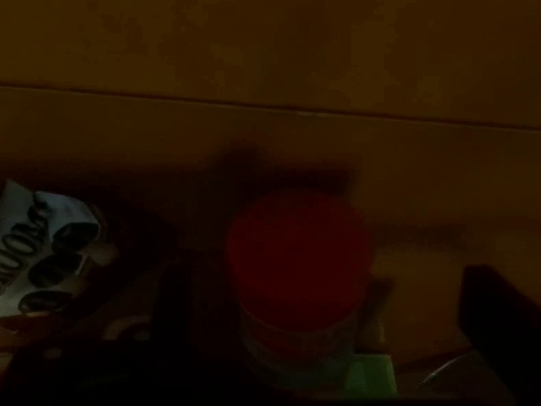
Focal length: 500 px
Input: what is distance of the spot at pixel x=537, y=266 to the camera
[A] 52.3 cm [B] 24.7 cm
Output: B
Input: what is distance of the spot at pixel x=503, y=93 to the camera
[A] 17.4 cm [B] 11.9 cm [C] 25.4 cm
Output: A
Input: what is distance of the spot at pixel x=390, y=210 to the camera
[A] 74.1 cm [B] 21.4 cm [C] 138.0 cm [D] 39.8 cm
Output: B
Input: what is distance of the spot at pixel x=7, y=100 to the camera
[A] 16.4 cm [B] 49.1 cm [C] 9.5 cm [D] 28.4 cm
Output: A
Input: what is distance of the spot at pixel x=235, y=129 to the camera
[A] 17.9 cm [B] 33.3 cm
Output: A
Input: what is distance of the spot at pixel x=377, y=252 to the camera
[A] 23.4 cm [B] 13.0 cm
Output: A
